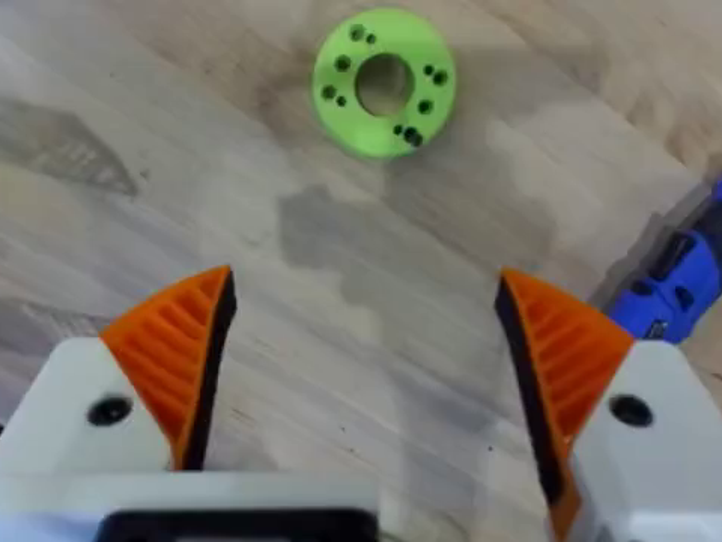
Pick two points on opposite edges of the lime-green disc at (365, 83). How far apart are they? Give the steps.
Actual size: about 9.0 cm
Endpoints: (312, 83), (456, 83)
Size in the image = 456 - 312 = 144 px
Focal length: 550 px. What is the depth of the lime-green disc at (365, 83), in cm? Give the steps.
Distance from the camera = focal length * actual size / size in the image = 550 * 9.0 / 144 = 34.4 cm
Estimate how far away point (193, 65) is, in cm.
35.7
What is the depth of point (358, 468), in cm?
46.3
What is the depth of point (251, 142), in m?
0.375
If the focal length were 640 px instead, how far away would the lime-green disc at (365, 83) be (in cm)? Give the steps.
Distance from the camera = focal length * actual size / size in the image = 640 * 9.0 / 144 = 40.0 cm
